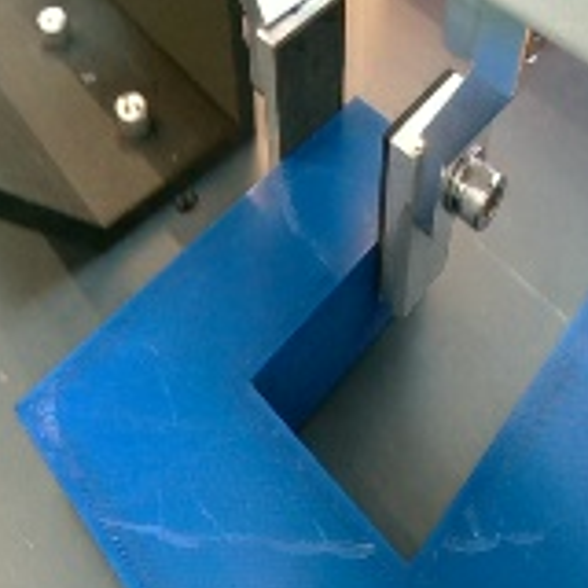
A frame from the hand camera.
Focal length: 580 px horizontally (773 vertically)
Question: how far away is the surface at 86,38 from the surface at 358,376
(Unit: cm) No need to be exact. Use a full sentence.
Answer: The surface at 86,38 lies at a distance from the surface at 358,376 of about 14 cm.

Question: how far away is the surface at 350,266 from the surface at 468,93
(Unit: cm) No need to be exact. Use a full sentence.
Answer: The surface at 350,266 lies at a distance from the surface at 468,93 of about 4 cm.

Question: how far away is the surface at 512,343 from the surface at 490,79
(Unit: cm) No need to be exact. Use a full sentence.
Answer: The surface at 512,343 lies at a distance from the surface at 490,79 of about 6 cm.

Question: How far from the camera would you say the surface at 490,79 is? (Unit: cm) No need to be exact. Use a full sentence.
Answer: The depth of the surface at 490,79 is 12 cm.

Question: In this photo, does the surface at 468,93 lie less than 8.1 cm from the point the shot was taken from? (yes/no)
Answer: No

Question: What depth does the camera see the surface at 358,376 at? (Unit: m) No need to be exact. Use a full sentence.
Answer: Measured from the camera, the surface at 358,376 is 0.15 m away.

